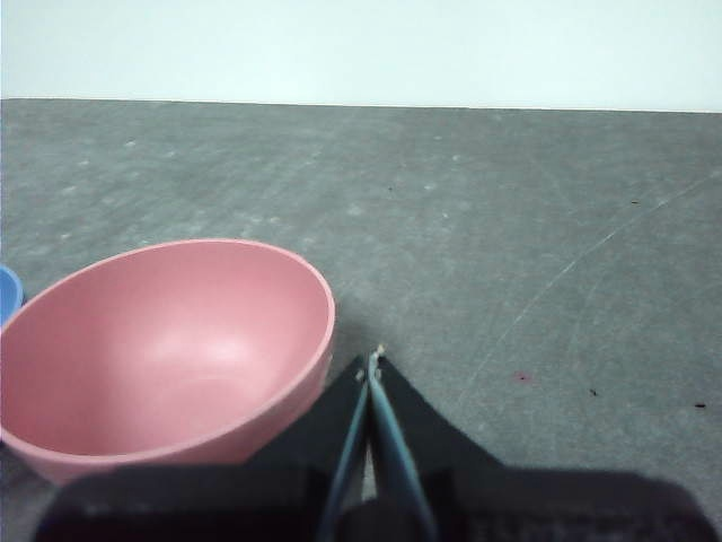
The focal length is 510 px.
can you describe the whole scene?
an empty pink bowl is on the left of a grey, scratched surface, with part of a blue object peeking in behind it at the edge. a dark gripper with its fingers together reaches in from the bottom. there's a plain pale background along the top, and a few small dark specks and a reddish spot on the right side of the surface.
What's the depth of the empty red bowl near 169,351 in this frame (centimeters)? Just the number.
28.9
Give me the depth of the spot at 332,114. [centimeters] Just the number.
72.7
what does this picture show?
a pink bowl sits on a scuffed grey surface next to the tips of a dark gripper, with a bit of something blue at the left edge.
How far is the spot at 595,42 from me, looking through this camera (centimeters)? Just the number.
65.2
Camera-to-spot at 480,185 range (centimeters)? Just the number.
50.6
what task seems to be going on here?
the gripper may be about to pick up the bowl or put something in it, but it's not clear which.
